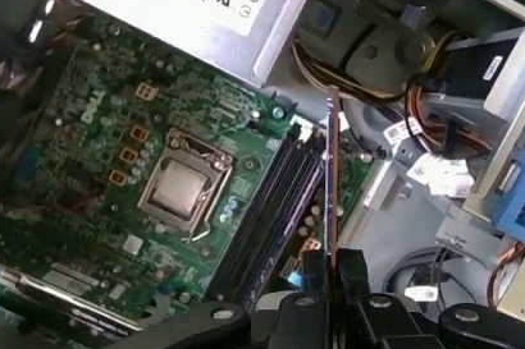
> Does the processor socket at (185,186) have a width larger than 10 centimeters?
no
